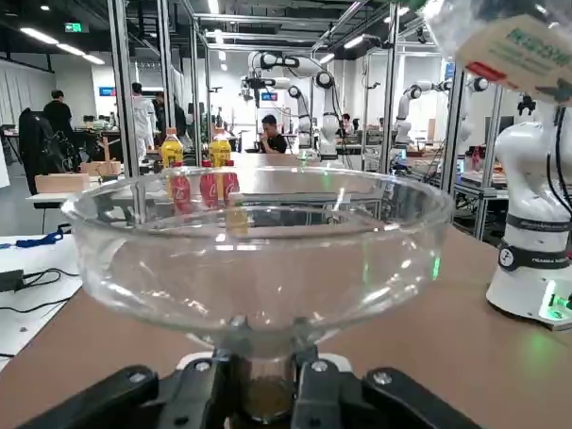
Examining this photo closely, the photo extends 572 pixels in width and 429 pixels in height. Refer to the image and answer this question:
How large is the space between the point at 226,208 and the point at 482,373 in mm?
586

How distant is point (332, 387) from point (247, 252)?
1.86 inches

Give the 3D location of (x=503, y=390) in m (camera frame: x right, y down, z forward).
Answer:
(0.330, 0.268, 0.543)

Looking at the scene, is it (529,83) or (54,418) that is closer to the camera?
(54,418)

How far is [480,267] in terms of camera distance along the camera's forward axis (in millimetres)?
1000

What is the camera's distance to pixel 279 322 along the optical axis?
0.087 metres

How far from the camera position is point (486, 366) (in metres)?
0.598

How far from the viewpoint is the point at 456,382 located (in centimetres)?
56.1

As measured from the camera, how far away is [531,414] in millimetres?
499

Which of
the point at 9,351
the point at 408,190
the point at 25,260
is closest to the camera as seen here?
the point at 408,190

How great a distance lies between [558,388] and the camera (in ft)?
1.793

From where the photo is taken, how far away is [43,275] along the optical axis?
0.959 metres

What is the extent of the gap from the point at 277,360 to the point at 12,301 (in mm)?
952

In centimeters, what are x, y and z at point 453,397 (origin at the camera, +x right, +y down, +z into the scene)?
(24.8, 27.1, 53.1)

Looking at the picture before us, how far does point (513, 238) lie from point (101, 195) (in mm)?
825

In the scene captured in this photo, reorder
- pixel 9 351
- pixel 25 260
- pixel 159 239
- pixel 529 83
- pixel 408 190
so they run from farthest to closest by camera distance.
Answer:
pixel 25 260 > pixel 9 351 > pixel 529 83 > pixel 408 190 > pixel 159 239

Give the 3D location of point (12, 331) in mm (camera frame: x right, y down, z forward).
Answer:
(-527, 226, 707)

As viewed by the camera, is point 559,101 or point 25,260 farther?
point 25,260

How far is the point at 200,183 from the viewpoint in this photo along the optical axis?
7.22 inches

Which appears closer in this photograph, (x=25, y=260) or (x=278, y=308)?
(x=278, y=308)

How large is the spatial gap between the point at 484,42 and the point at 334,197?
18.6 cm

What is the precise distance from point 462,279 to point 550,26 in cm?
79.2

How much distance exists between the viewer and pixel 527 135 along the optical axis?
70.1cm
